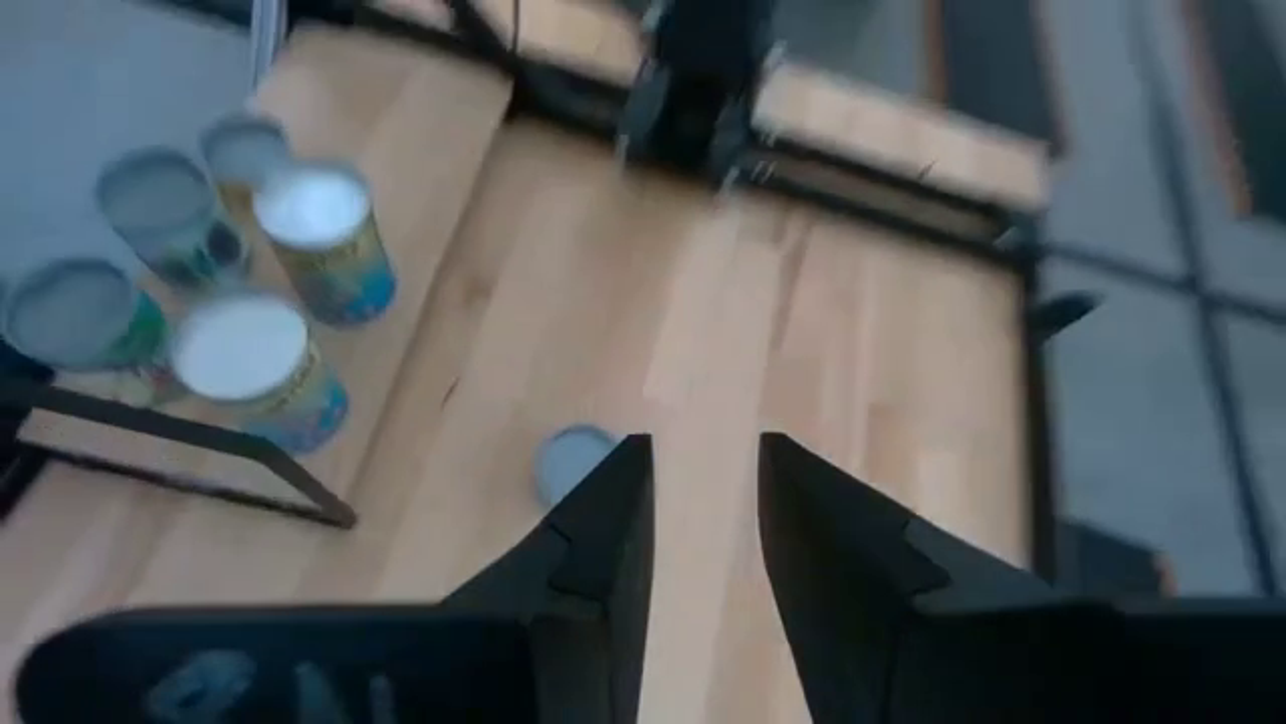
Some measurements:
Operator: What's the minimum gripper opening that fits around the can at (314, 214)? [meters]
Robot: about 0.060 m
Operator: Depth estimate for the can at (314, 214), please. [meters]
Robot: about 0.393 m
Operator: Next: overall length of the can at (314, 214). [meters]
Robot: about 0.112 m
